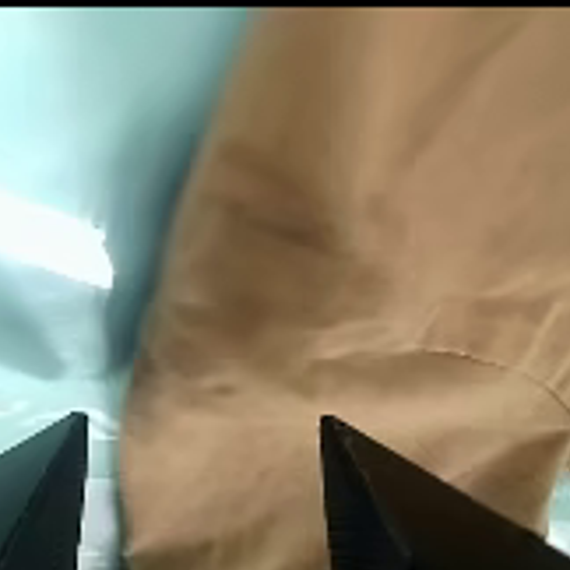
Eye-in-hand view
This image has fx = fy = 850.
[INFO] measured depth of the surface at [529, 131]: 185 mm.
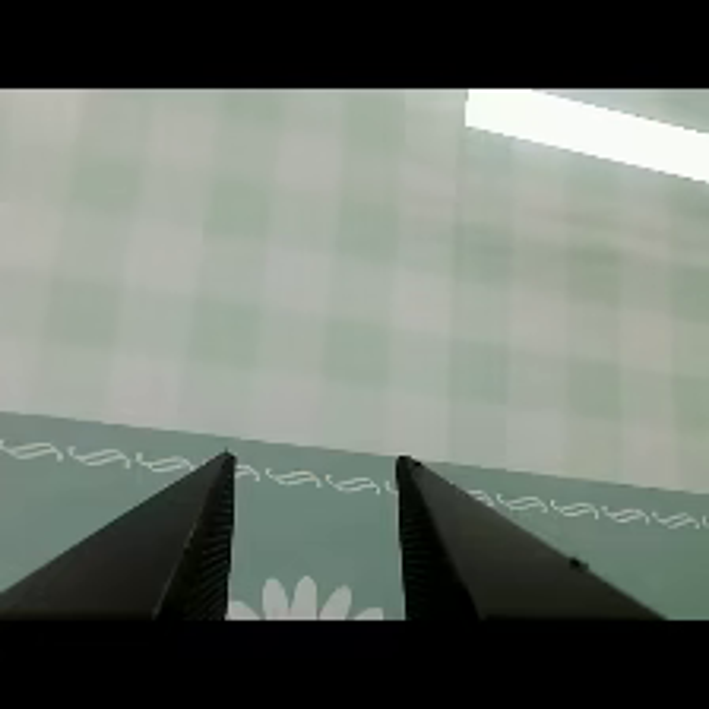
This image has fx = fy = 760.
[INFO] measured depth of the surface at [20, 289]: 415 mm.
